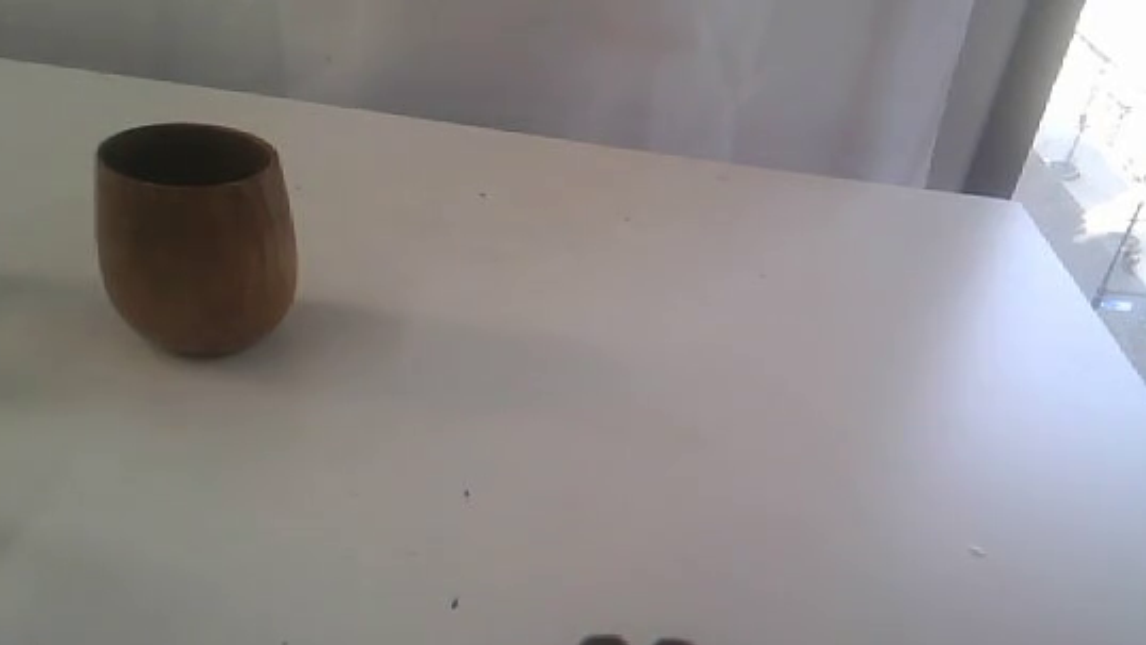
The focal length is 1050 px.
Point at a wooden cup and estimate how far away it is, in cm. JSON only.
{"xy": [192, 203], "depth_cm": 39.2}
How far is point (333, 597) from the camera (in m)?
0.340
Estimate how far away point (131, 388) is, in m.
0.419
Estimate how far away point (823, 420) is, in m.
0.466
